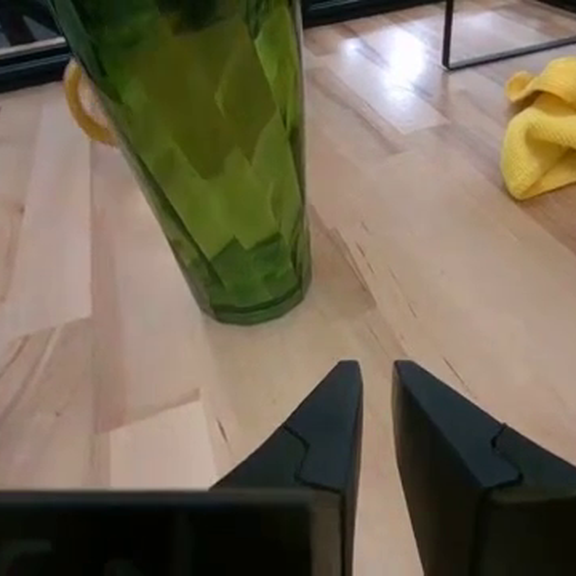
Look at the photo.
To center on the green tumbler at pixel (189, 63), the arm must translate left.
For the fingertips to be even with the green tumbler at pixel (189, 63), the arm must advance 8.5 cm.
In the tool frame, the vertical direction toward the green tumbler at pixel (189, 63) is up.
